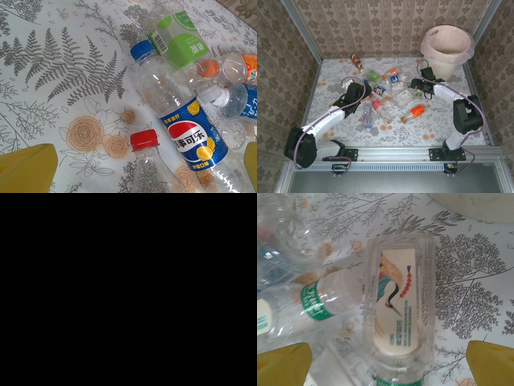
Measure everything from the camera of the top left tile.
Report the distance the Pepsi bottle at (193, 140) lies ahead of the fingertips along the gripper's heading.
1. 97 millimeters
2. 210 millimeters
1. 97 millimeters
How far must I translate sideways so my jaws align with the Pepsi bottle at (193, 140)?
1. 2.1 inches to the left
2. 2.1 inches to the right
2. 2.1 inches to the right
